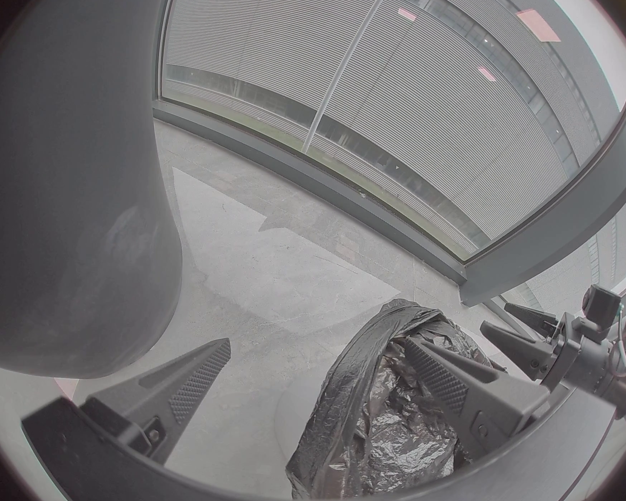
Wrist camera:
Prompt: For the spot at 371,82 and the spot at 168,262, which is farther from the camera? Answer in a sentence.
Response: Comparing the spot at 371,82 with the spot at 168,262, the object at greater depth is the spot at 371,82.

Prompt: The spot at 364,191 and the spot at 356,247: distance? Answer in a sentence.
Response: A string stretched from the spot at 364,191 to the spot at 356,247 would measure 19.2 cm.

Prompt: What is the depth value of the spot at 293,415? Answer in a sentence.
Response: The depth of the spot at 293,415 is 23.8 cm.

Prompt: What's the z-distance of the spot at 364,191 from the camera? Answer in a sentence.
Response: Relative to the camera, the spot at 364,191 sits at a depth of 55.4 cm.

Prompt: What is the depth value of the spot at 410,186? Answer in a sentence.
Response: The spot at 410,186 lies at roughly 50.8 cm from the camera.

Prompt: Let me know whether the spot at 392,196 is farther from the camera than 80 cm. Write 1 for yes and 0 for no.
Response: 0

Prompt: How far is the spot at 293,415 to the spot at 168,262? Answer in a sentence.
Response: In the real scene, the spot at 293,415 and the spot at 168,262 are separated by 29.4 cm, point to point.

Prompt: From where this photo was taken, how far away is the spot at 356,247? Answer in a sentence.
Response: From the viewpoint of this photo, the spot at 356,247 is 49.0 cm away.

